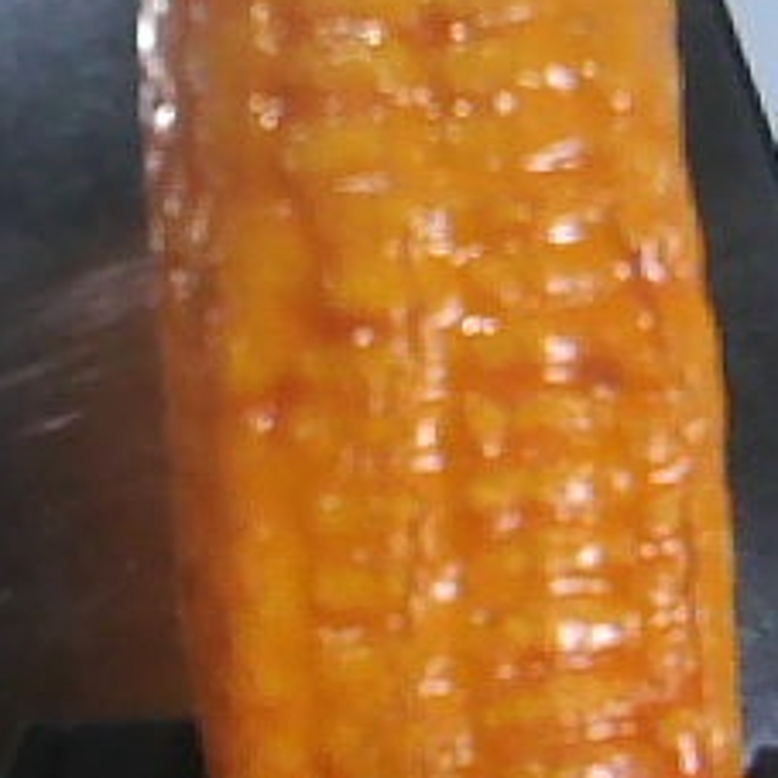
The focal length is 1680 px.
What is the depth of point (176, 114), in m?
0.10
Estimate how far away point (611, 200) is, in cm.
10.4
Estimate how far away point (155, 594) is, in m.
0.17
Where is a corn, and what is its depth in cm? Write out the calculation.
Position in the image: (450, 409)
Opposite edges: (186, 565), (729, 524)
Apparent size = √((729 - 186)² + (565 - 524)²) = 545 px
True size ≈ 3.4 cm
Depth = focal length · true size / apparent size = 1680 · 3.4 / 545 = 10.5 cm
